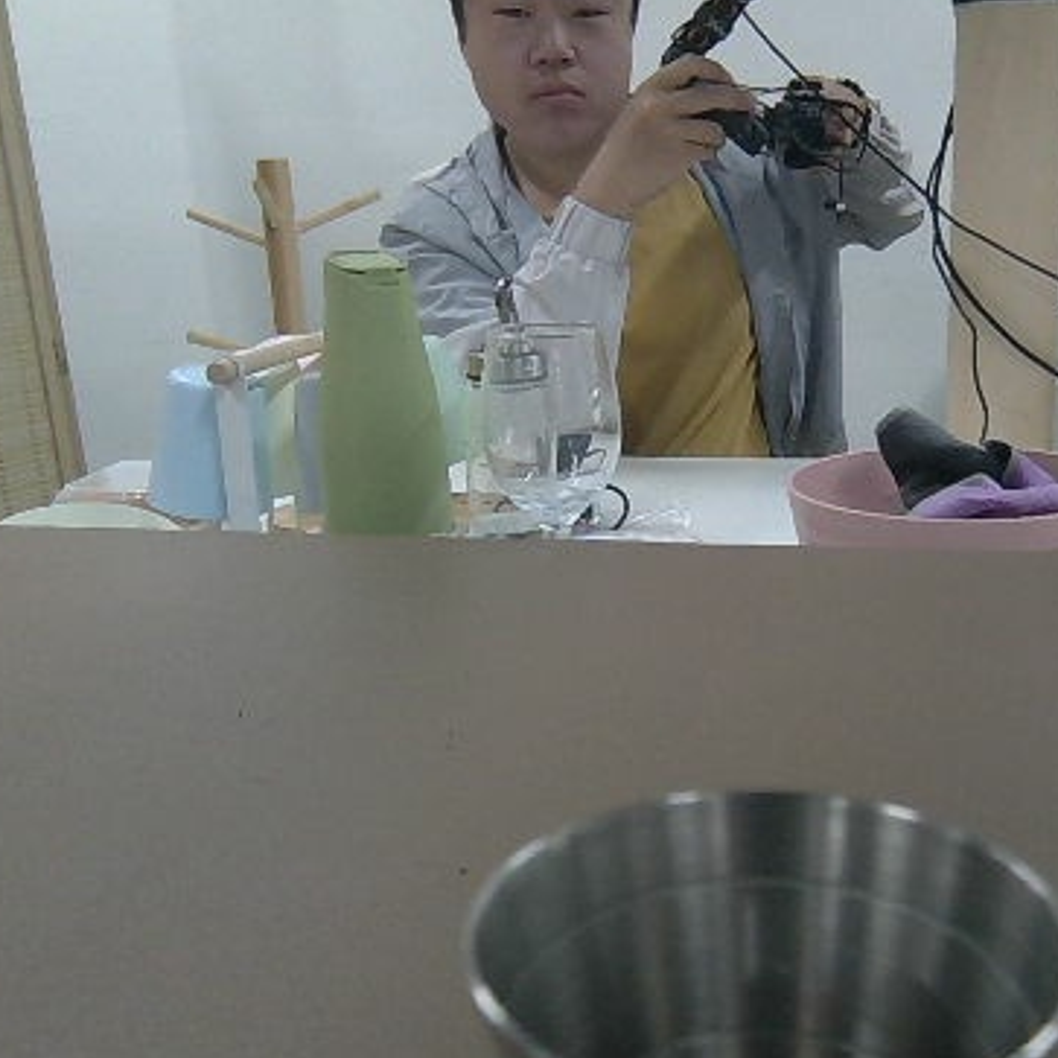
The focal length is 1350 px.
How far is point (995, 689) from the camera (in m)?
0.460
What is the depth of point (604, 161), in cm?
117.5
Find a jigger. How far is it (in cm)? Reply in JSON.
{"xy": [776, 1015], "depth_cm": 12.7}
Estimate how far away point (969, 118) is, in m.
1.120
